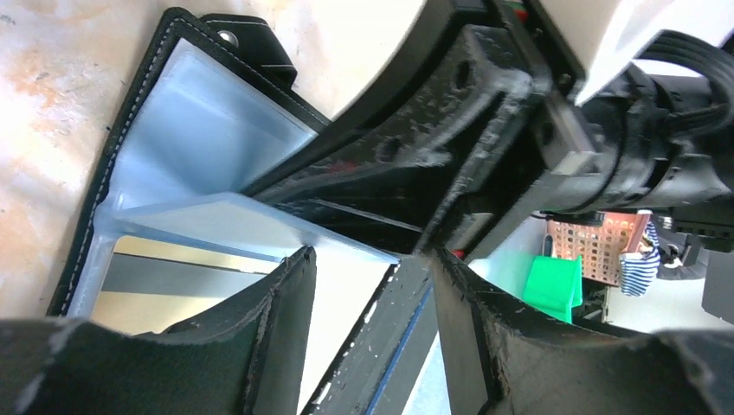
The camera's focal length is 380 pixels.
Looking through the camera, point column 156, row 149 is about 134mm away.
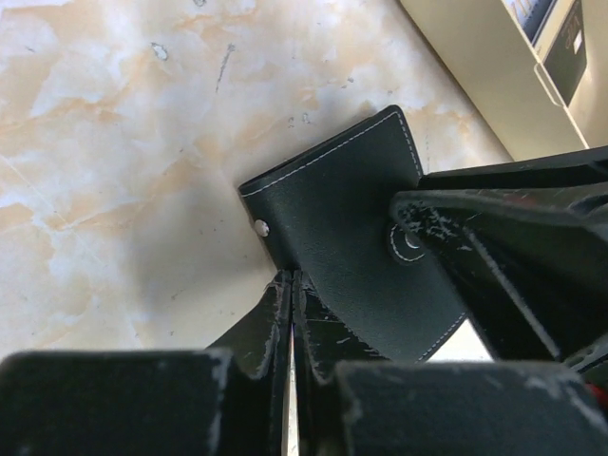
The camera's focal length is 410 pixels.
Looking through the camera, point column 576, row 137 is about 186mm away.
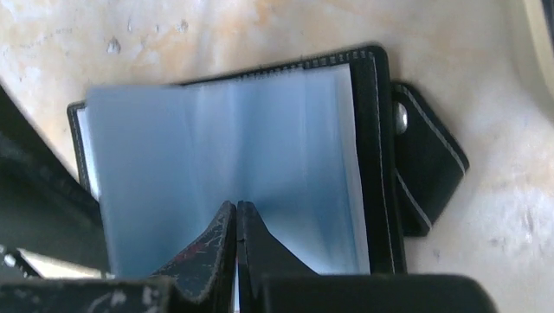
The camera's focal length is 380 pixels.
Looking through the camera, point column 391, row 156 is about 117mm away.
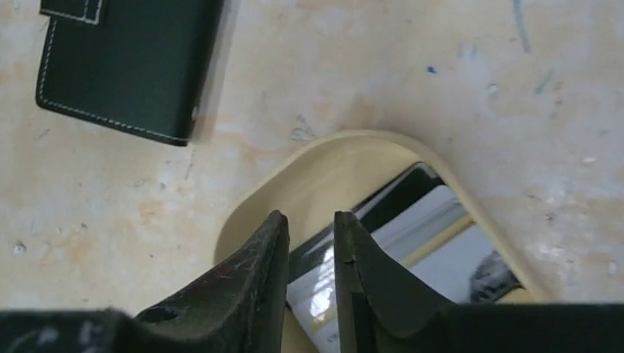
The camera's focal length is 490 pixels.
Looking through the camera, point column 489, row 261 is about 186mm away.
